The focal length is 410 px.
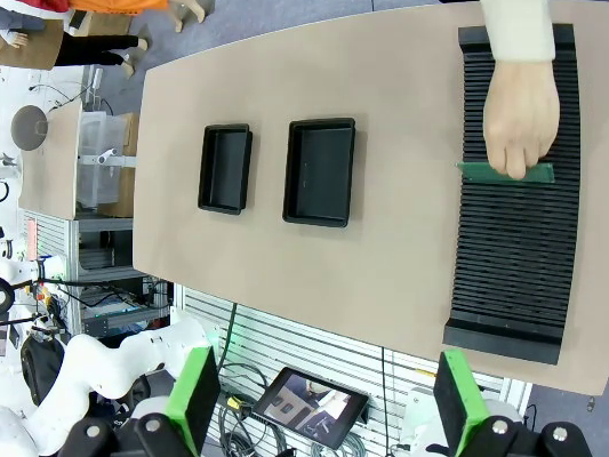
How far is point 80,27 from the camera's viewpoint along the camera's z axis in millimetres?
2658

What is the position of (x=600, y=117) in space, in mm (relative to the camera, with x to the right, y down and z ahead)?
(419, -165, 462)

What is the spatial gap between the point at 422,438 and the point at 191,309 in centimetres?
80.3

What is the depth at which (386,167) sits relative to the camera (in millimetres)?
675

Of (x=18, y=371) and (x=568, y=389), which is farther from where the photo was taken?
(x=18, y=371)

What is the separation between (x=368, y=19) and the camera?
0.68 m

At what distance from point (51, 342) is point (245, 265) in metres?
1.66

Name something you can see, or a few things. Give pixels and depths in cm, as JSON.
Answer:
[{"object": "slotted rack", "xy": [517, 211], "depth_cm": 53.0}, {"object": "trays", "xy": [322, 170], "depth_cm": 75.1}, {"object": "BCB", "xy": [539, 174], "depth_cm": 45.8}]

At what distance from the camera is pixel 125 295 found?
8.335ft

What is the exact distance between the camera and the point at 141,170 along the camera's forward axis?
3.677 feet

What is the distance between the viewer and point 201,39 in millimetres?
2269

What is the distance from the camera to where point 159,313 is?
236.9 cm

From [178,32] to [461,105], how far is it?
94.20 inches

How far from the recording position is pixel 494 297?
21.72 inches

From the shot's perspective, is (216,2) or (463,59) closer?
(463,59)

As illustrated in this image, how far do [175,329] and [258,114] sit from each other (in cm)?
66.2

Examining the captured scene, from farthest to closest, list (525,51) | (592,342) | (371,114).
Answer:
1. (371,114)
2. (592,342)
3. (525,51)

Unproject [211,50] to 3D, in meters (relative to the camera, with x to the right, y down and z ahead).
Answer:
(-0.230, -0.439, 0.931)
